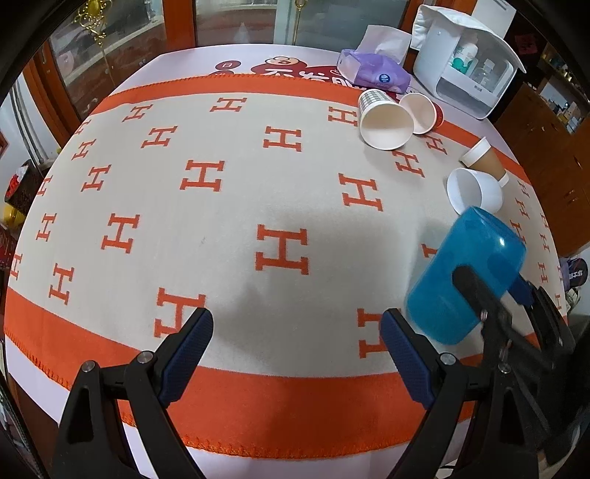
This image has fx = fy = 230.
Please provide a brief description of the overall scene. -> A table is covered with an off-white cloth that bears a repeated orange H-shaped pattern and a broad orange border. Several paper cups lie toward the far right, near a purple tissue pack and a white container, while a blue cylindrical object is close to the black gripper on the right. Glass-paned doors with wooden frames are visible in the background.
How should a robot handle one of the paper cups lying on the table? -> It should grip the cup gently by its sides so that the thin wall is not crushed.
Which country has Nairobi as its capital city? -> Kenya
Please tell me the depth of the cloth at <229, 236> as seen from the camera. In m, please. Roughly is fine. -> 0.20 meters
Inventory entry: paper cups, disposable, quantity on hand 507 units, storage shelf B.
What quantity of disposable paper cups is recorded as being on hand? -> 507 units
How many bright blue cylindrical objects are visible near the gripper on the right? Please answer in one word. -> One
